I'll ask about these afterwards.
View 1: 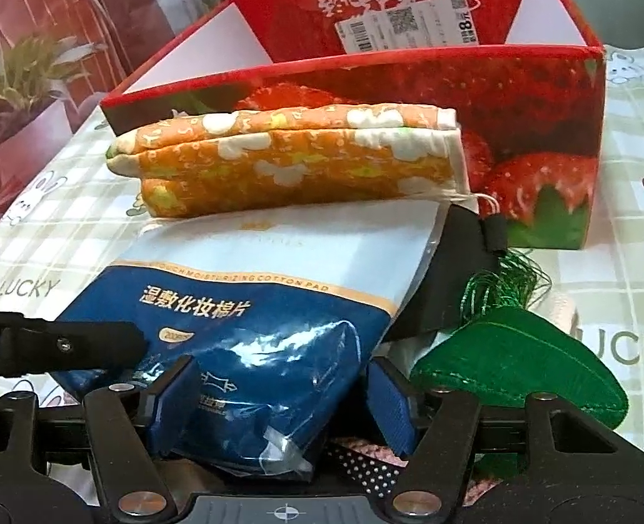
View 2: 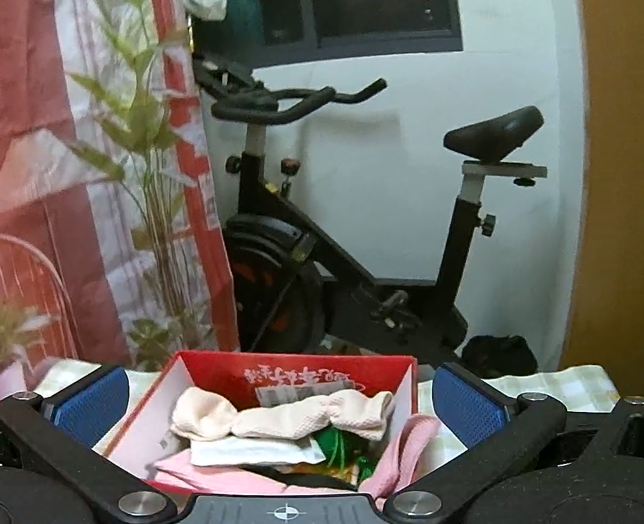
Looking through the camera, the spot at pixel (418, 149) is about 134.5cm away.
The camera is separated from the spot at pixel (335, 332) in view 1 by 14.6cm.
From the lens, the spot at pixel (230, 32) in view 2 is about 159.2cm away.
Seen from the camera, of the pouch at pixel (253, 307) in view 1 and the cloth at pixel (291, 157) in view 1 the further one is the cloth.
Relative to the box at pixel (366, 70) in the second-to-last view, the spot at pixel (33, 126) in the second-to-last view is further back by 38.3cm.
